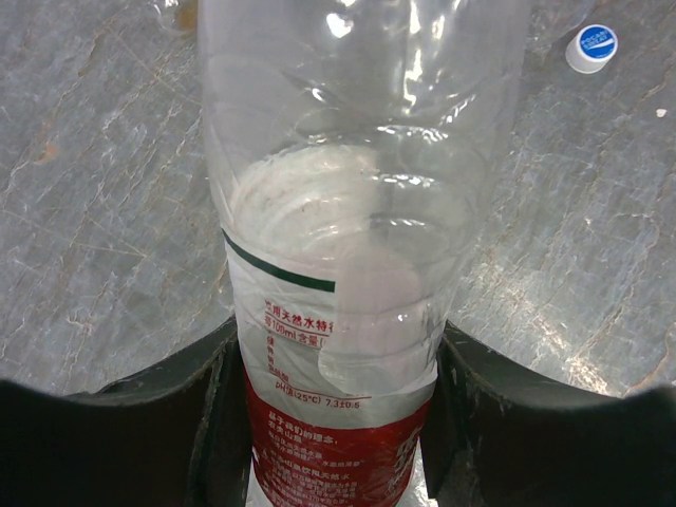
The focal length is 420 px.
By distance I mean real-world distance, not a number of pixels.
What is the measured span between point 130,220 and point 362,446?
29.3 cm

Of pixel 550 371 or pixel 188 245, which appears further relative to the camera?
pixel 188 245

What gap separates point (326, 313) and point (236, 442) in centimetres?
5.9

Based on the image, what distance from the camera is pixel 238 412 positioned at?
108 mm

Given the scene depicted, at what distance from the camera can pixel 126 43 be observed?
0.334m

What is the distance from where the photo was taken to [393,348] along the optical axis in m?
0.077

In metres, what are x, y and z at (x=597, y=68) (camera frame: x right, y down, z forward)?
(0.186, -0.138, 0.302)

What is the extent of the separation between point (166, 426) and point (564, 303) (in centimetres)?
29.3

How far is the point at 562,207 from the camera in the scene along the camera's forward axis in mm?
299

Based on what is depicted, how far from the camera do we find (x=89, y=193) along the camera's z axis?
32.2cm

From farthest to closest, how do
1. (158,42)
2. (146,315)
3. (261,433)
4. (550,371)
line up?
(158,42) → (146,315) → (550,371) → (261,433)

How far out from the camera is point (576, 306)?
0.954ft

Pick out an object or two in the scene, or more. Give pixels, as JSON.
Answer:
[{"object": "red-label bottle", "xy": [338, 264]}, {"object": "clear bottle", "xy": [349, 211]}]

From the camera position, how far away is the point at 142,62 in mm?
331

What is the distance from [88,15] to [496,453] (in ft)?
1.401

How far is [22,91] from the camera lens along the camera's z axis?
1.099 feet

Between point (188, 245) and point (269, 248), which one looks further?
point (188, 245)

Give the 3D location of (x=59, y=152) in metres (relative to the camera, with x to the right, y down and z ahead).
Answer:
(-0.228, -0.082, 0.328)
